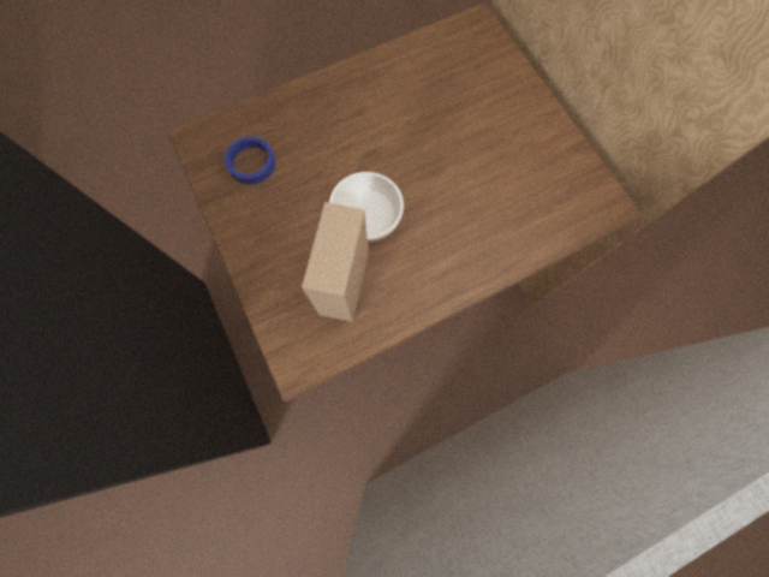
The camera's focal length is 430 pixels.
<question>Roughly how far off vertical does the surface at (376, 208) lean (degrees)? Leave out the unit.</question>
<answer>90</answer>
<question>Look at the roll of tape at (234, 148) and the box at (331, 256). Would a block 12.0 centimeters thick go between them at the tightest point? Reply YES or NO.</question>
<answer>YES</answer>
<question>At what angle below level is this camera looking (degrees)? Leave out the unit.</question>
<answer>74</answer>
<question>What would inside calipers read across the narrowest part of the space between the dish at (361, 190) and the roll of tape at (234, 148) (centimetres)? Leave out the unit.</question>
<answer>14.5</answer>
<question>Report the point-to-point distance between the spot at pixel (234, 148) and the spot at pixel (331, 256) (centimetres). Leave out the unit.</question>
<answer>39.3</answer>
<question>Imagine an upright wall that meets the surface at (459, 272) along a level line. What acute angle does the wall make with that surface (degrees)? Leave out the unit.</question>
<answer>90</answer>
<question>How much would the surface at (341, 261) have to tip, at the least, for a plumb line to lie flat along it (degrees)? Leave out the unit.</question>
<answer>90</answer>
